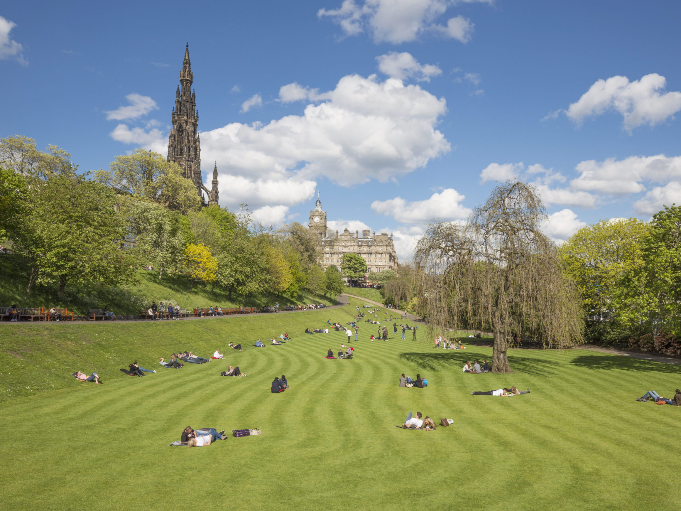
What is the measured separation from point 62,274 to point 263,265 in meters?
32.8

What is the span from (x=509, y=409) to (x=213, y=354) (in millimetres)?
23947

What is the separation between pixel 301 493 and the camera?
1087 cm

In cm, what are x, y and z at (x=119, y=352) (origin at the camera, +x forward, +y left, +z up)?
(2842, 1566, -689)

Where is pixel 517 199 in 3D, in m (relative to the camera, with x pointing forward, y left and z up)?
(25.48, -11.53, 3.66)

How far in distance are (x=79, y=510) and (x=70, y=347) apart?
19.6m

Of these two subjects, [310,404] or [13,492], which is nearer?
[13,492]

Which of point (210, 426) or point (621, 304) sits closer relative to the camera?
point (210, 426)

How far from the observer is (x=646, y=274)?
28.6m

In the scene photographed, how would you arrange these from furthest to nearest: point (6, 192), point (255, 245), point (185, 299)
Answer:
point (255, 245), point (185, 299), point (6, 192)

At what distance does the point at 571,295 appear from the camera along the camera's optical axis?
2585cm

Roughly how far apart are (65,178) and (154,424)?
3497cm

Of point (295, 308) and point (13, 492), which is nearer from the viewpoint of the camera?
point (13, 492)

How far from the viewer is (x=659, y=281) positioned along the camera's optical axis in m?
27.3

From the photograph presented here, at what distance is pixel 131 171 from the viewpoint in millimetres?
80611

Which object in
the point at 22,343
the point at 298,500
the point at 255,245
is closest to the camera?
the point at 298,500

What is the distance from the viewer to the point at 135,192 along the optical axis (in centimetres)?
7990

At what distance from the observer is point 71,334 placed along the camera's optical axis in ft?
90.7

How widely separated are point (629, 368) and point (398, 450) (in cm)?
2517

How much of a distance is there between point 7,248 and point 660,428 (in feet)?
191

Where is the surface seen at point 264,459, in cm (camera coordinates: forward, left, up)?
(1303, 248, -669)

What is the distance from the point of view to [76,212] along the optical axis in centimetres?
3660

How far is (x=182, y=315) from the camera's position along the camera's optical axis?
46.6 metres
